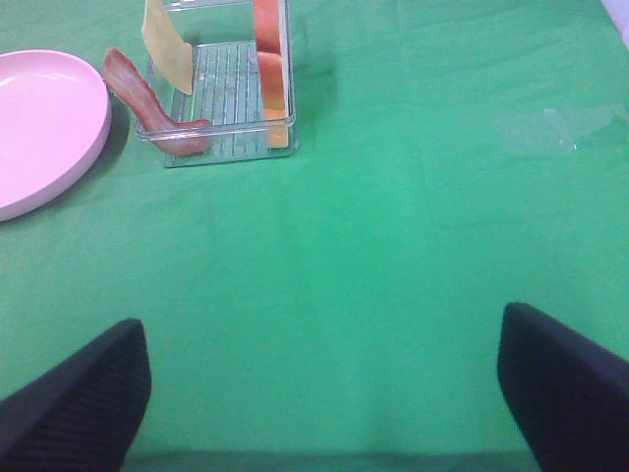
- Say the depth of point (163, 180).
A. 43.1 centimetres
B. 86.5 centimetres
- A
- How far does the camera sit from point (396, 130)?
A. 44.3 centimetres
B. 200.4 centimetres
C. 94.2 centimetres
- A
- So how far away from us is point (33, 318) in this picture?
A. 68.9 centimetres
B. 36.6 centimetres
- B
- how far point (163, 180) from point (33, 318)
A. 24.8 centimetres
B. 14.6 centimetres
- B
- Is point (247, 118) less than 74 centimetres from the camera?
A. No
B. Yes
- B
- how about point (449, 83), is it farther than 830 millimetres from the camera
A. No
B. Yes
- A
